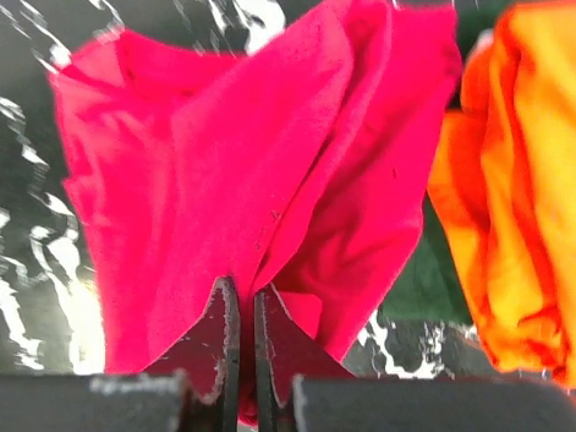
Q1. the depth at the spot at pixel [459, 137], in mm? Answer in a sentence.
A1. Judging by eye, the spot at pixel [459, 137] is 260 mm from the camera.

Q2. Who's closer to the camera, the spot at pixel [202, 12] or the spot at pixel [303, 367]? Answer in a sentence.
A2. Looking at the spot at pixel [202, 12] and the spot at pixel [303, 367], what sits nearer the lens is the spot at pixel [303, 367].

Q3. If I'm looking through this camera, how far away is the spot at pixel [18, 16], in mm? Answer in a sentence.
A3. From where the picture was taken, the spot at pixel [18, 16] is about 279 mm away.

